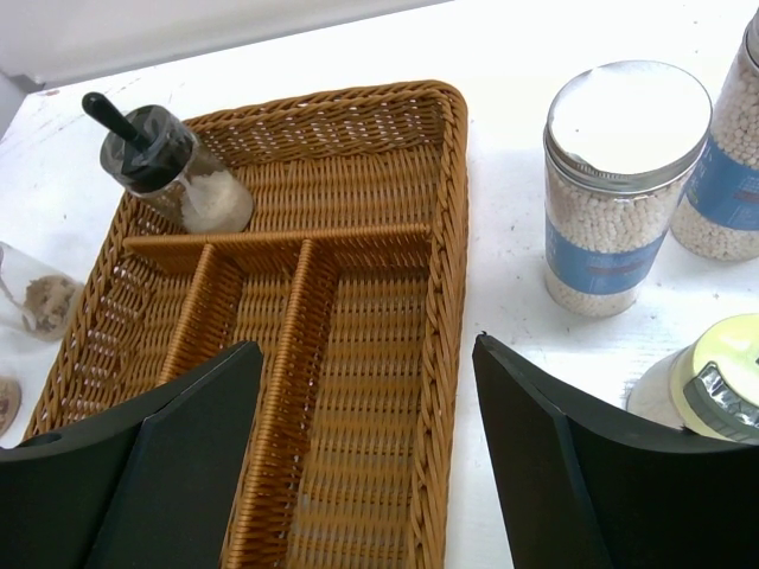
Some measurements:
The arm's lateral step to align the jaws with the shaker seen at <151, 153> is 153 millimeters to the left.
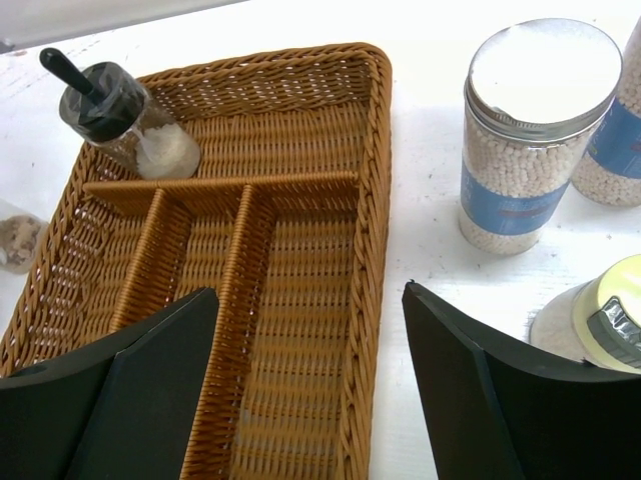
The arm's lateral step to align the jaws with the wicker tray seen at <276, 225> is 33 millimeters to the left.
